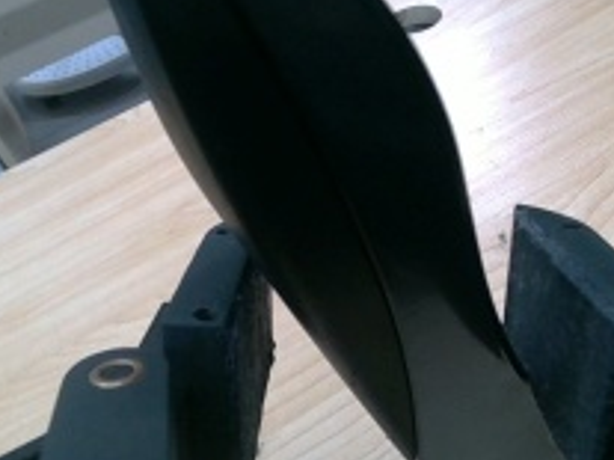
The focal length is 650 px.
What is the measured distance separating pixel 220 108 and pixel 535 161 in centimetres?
34.8

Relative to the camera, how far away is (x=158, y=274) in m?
0.397

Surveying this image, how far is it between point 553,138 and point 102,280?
29.3 centimetres

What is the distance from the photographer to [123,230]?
0.440m

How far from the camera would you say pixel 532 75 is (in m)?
0.442

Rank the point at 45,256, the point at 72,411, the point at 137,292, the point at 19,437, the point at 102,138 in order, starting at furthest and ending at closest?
the point at 102,138 → the point at 45,256 → the point at 137,292 → the point at 19,437 → the point at 72,411

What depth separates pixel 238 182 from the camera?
6.7 cm

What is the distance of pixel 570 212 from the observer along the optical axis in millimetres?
343

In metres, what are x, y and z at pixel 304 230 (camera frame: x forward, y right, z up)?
(0.069, 0.000, 0.000)

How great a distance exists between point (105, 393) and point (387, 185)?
0.117 ft

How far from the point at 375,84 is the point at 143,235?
384 millimetres

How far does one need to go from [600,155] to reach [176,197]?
0.901 feet

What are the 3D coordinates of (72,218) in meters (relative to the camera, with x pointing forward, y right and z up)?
(0.465, -0.167, 0.009)

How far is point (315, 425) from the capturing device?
29.3cm

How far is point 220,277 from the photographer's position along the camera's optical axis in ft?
0.273

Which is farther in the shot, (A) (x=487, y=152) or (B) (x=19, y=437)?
(A) (x=487, y=152)

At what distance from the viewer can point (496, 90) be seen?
1.444ft

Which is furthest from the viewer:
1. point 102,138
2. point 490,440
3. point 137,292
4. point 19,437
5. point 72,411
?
point 102,138

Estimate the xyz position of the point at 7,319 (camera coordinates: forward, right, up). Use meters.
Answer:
(0.407, -0.187, -0.056)

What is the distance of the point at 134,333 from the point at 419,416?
0.999 feet

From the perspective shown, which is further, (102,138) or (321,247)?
(102,138)

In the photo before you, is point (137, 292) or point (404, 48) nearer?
point (404, 48)

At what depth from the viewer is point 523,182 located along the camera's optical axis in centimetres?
36.9
